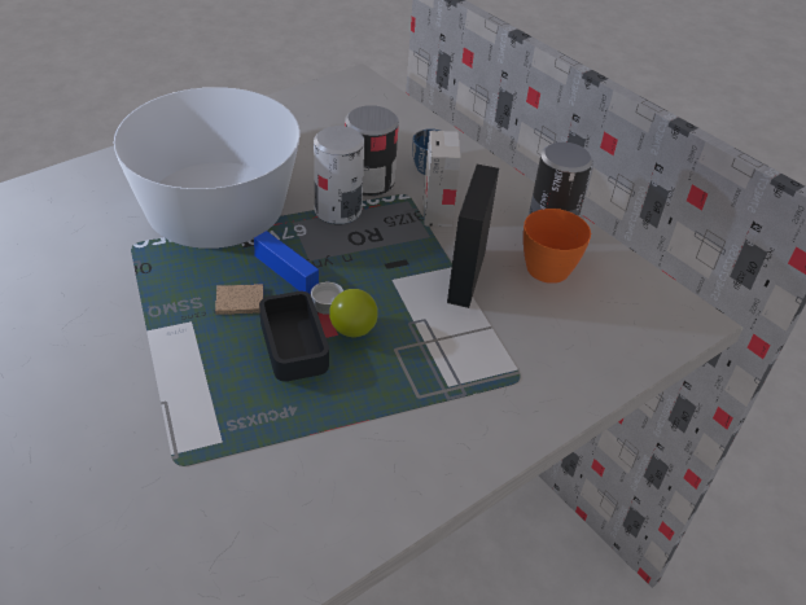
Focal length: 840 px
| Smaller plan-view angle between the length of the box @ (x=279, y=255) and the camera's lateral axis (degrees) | 44° |
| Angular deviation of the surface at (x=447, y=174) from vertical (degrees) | 0° |
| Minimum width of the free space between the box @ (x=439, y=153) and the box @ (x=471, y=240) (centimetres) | 4.8 cm |
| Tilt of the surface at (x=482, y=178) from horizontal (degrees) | 0° |
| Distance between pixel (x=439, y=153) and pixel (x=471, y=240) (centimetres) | 16.5 cm |
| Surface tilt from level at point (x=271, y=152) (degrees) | 77° |
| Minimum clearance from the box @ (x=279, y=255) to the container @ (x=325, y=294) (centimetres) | 0.7 cm |
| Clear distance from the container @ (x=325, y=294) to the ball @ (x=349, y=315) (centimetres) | 0.7 cm |
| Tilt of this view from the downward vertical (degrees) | 46° |
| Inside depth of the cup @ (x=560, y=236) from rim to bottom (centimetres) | 6.4 cm |
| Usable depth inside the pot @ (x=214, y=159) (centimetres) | 11.1 cm |
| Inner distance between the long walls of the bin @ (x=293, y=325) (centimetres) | 5.2 cm |
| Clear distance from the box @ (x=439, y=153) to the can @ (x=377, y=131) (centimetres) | 4.8 cm |
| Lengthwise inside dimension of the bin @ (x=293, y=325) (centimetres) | 9.7 cm |
